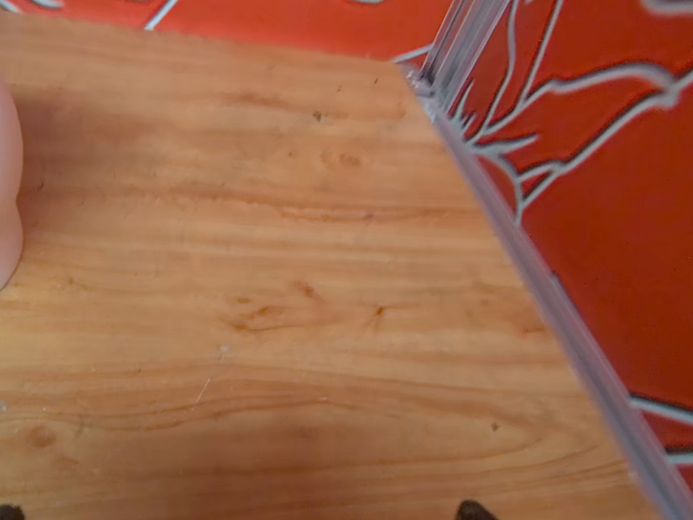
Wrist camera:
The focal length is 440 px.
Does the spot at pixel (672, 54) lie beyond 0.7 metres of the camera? No.
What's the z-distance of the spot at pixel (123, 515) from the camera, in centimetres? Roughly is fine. 14 centimetres.
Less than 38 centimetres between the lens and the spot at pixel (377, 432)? Yes.
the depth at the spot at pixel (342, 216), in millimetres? 294 millimetres.
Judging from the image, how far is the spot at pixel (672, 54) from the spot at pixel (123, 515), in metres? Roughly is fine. 0.39 metres.
